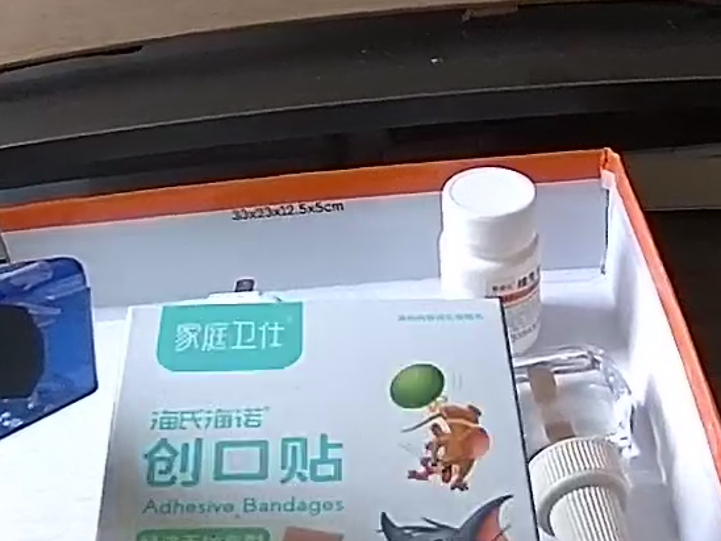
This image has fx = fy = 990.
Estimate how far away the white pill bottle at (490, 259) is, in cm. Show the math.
Physical span ≈ 3.1 cm
Endpoints: (439, 262), (538, 258)
Span in pixels = √((538 − 439)² + (262 − 258)²) = 99 px
Depth = focal length × physical span / span in pixels = 990 × 3.1 / 99 = 31.0 cm
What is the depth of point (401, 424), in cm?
14.8
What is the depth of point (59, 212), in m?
0.356
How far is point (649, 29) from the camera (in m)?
0.341
